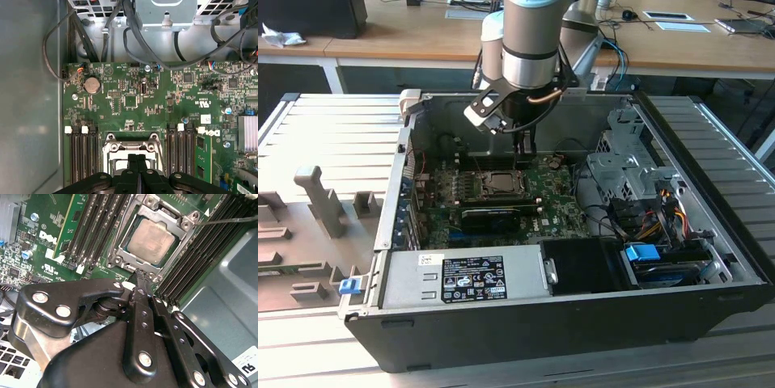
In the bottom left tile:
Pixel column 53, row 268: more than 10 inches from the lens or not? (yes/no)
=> no
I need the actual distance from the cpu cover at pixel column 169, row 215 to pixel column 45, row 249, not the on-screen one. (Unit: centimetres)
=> about 14.3 centimetres
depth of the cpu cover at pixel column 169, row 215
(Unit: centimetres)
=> about 16.4 centimetres
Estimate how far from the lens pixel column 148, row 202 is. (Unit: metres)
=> about 0.157 metres
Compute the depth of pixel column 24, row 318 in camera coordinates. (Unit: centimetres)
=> about 6.6 centimetres
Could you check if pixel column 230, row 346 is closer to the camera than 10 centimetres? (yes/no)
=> no
